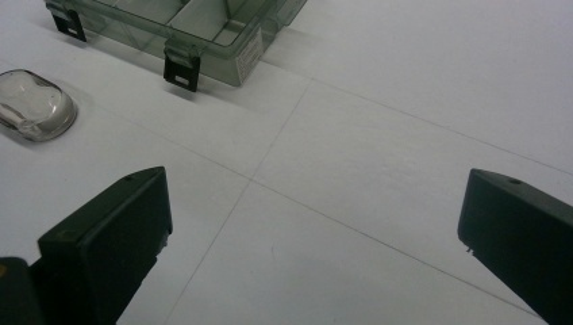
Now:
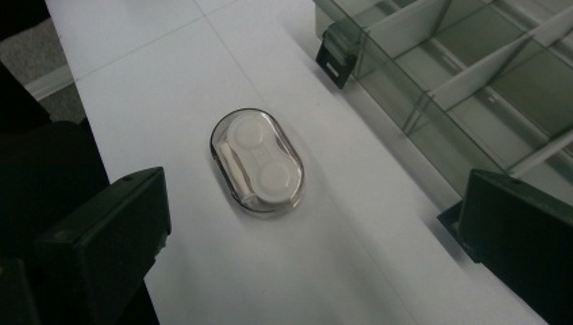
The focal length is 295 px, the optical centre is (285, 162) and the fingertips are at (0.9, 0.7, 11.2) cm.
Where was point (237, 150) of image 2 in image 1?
[6, 102]
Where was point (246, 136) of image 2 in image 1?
[10, 90]
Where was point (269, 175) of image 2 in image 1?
[35, 104]
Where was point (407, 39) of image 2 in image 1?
out of view
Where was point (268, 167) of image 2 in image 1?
[33, 100]
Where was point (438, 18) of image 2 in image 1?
out of view
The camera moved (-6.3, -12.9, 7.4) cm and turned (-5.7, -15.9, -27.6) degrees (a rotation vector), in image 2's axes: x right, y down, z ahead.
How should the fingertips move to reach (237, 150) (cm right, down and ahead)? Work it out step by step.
Same point in image 1: (6, 102)
Lens distortion: small
Corrected for the turn = (6, 102) rotated by (5.7, 15.9, 27.6) degrees = (176, -5)
Shift in y = -5 - 150 = -155 px
Pixels from centre = -5 - 162 = -167 px
Depth = (focal length * move down - pixels from centre * move ahead) / shift = (295 * (-12.9) - (-167) * 7.4) / (-155) = (-3805.5 - (-1235.8)) / (-155) = -2569.7 / (-155) = 16.6 cm
Right of the camera = (x - centre x) * depth / focal length = (237 - 285) * 16.6 / 295 = -2.7 cm
Down from the camera = (y - centre y) * depth / focal length = (150 - 162) * 16.6 / 295 = -0.7 cm
Offset = (right, down, depth) - fingertips = (-2.7, -0.7, 16.6) - (0.9, 0.7, 11.2) = (-3.6, -1.4, 5.4) cm
Is that point where the fingertips would close? no
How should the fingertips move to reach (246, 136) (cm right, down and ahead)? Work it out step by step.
Same point in image 1: (10, 90)
Lens distortion: small
Corrected for the turn = (10, 90) rotated by (5.7, 15.9, 27.6) degrees = (182, -14)
Shift in y = -14 - 136 = -150 px
Pixels from centre = -14 - 162 = -176 px
Depth = (focal length * move down - pixels from centre * move ahead) / shift = (295 * (-12.9) - (-176) * 7.4) / (-150) = (-3805.5 - (-1302.4)) / (-150) = -2503.1 / (-150) = 16.7 cm
Right of the camera = (x - centre x) * depth / focal length = (246 - 285) * 16.7 / 295 = -2.2 cm
Down from the camera = (y - centre y) * depth / focal length = (136 - 162) * 16.7 / 295 = -1.5 cm
Offset = (right, down, depth) - fingertips = (-2.2, -1.5, 16.7) - (0.9, 0.7, 11.2) = (-3.1, -2.2, 5.5) cm
Is that point where the fingertips would close? no
